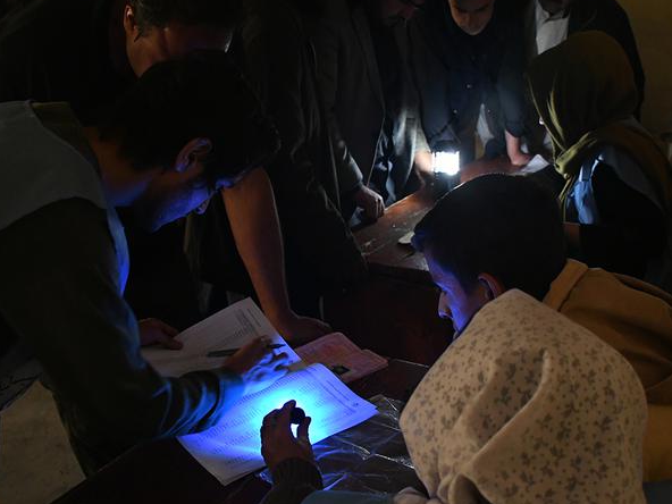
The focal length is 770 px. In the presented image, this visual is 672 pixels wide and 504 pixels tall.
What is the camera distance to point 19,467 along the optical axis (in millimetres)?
2659

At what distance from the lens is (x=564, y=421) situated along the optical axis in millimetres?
659

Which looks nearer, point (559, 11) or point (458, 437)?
point (458, 437)

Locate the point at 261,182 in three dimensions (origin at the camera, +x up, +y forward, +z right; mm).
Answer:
(155, 1729, -165)

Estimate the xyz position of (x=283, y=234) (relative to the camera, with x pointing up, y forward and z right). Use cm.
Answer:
(5, 201, -14)

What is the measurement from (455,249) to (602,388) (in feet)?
1.80

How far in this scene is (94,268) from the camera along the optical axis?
0.99m

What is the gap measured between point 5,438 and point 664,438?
8.14 feet

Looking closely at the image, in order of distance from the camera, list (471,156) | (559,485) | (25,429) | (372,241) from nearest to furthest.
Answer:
(559,485)
(372,241)
(25,429)
(471,156)

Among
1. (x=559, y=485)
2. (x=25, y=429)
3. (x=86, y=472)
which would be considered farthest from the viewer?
(x=25, y=429)

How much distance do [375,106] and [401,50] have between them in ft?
1.22

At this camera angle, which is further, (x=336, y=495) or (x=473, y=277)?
(x=473, y=277)

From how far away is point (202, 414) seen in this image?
3.98ft

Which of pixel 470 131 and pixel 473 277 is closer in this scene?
pixel 473 277

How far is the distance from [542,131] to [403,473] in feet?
7.19

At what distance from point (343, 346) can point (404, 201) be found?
44.1 inches

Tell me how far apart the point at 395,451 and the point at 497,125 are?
2.27 metres

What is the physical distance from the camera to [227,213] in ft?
6.16

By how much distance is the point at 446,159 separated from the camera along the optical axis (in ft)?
8.47

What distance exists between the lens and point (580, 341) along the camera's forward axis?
27.6 inches

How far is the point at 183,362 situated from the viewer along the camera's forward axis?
1490 mm

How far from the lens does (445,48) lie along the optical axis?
3.04 meters

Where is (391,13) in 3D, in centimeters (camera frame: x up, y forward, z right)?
(76, 248, 18)
